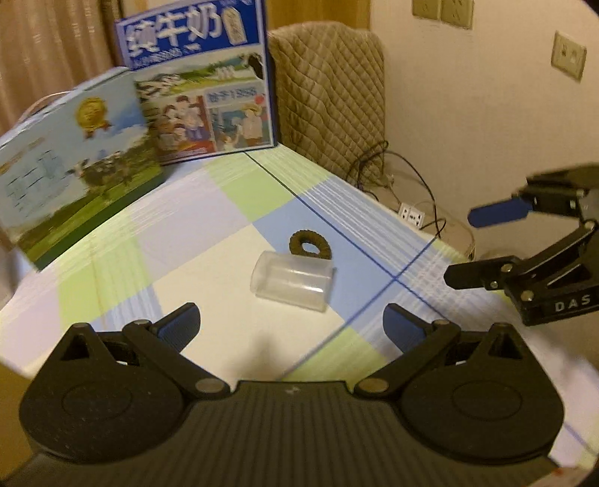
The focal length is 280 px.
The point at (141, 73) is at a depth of 0.331m.
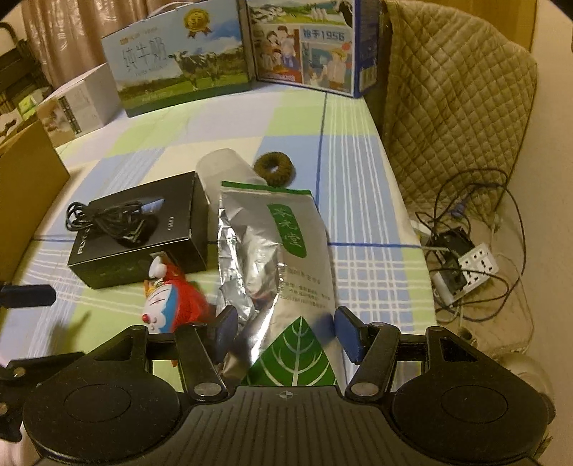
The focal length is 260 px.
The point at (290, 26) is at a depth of 0.338m.
